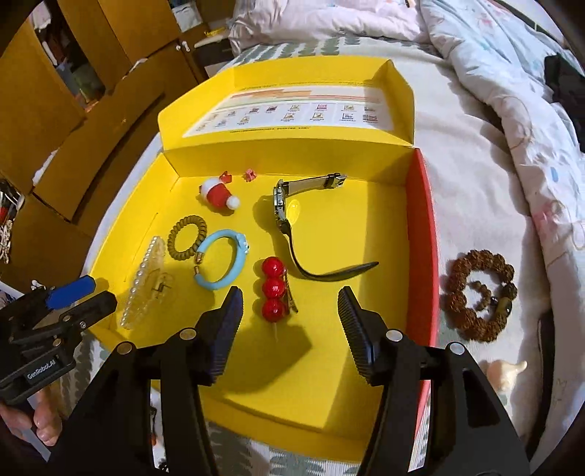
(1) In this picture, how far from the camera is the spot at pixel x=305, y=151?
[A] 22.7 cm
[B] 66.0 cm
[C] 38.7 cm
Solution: A
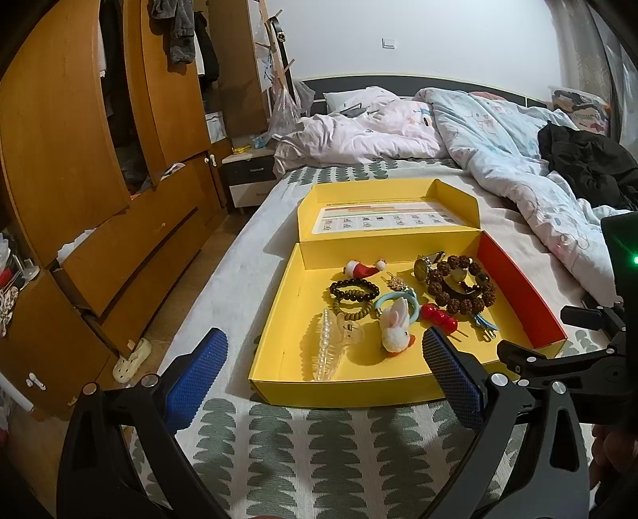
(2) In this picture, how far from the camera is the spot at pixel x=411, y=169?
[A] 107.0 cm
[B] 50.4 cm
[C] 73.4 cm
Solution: C
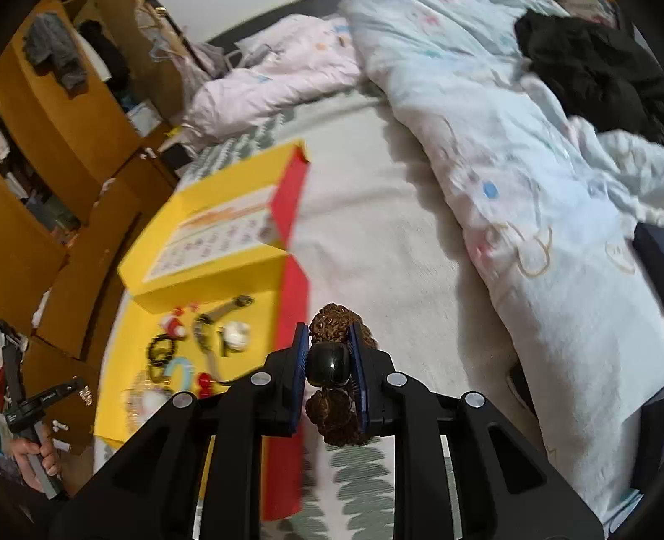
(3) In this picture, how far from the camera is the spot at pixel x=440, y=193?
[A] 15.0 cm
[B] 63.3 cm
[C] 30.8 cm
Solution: C
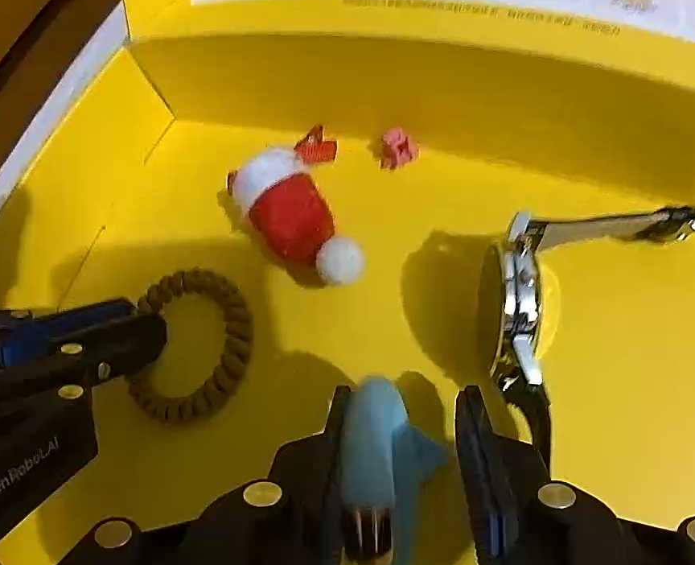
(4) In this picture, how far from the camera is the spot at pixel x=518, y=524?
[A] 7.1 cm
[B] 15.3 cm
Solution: A
